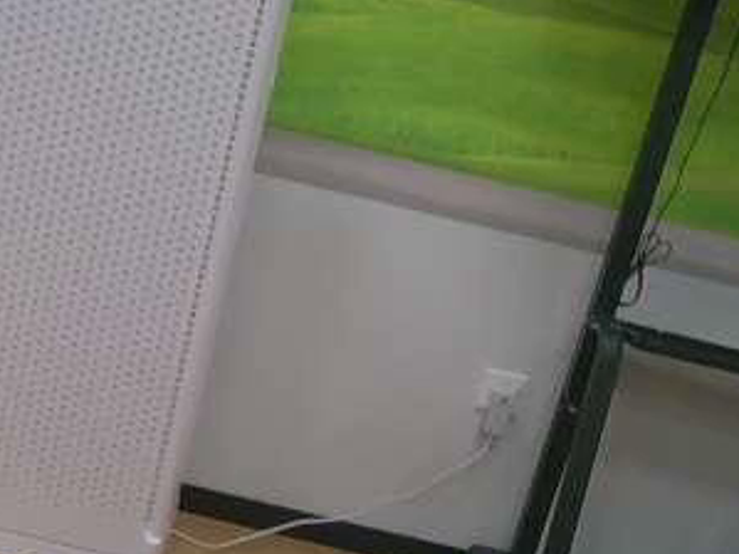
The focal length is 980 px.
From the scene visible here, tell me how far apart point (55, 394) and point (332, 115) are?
0.757 metres

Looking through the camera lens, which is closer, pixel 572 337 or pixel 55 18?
pixel 55 18

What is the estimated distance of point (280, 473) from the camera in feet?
6.274

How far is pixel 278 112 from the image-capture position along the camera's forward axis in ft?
5.926

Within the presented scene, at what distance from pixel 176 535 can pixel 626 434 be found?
89.5 cm

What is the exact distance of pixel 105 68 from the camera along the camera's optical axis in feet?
4.307

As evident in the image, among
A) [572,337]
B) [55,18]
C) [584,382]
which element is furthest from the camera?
[572,337]

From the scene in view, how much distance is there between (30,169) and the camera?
132.4 centimetres

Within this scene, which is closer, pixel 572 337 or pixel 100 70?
pixel 100 70

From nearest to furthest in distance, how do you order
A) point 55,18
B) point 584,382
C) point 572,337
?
point 55,18 → point 584,382 → point 572,337

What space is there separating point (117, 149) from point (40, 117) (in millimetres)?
112

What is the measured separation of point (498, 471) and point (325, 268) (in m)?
0.529

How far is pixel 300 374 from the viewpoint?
188.8 centimetres

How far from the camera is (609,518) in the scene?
1960 mm

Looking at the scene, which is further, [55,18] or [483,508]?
[483,508]

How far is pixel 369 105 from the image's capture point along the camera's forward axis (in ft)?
5.996

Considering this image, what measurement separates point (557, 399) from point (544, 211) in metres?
0.361

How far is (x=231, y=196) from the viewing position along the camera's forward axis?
134.2 cm

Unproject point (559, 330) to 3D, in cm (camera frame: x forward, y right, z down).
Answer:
(190.1, 35.8, 10.6)

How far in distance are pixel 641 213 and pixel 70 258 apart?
97.4cm

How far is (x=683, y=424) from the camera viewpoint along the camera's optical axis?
194.0 centimetres

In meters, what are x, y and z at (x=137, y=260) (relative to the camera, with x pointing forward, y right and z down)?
(1.347, -0.325, -0.022)

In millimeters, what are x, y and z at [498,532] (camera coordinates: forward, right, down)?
(1950, 259, 517)
